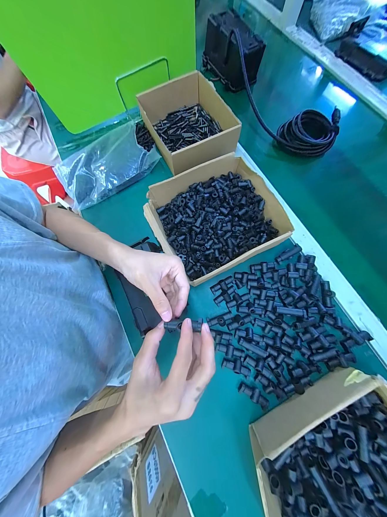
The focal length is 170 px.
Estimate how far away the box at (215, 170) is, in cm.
34.3
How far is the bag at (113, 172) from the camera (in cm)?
42.2
